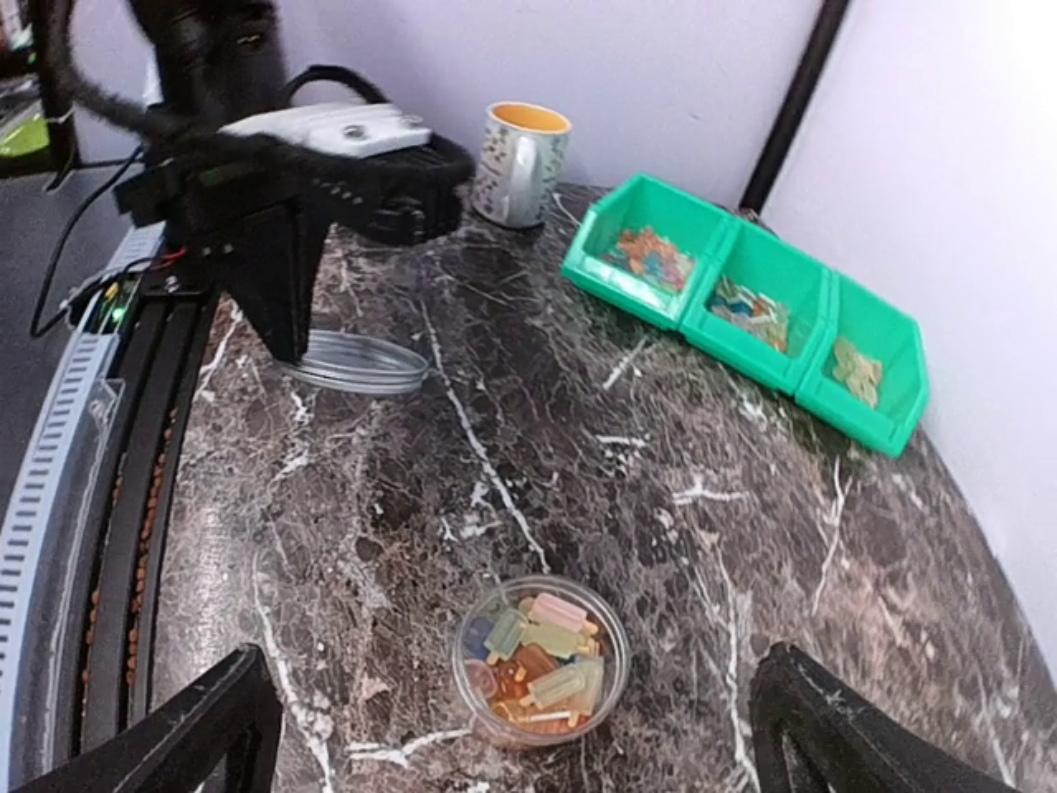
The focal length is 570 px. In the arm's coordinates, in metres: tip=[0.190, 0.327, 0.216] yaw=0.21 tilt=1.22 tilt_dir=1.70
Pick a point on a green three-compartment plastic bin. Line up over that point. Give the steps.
Green three-compartment plastic bin: pixel (702, 339)
Going straight down, the gripper lands at: (432, 777)
Error right in the image ≈ 0.204 m
Error up in the image ≈ 0.340 m
Image right, in the arm's axes = (cos(yaw), sin(yaw)) = (cos(0.21), sin(0.21)) = (0.978, 0.208)
Image up, in the arm's axes = (-sin(yaw), cos(yaw)) = (-0.208, 0.978)
Move = error right × image right + error up × image up = 0.204 × (0.978, 0.208) + 0.340 × (-0.208, 0.978) = (0.129, 0.375) m
Goal = tip + move = (0.190, 0.327) + (0.129, 0.375) = (0.319, 0.702) m
Length of the move = √(0.129² + 0.375²) = 0.397 m
Lined up before moving (within 0.02 m)? 0.397 ≥ 0.02, so no
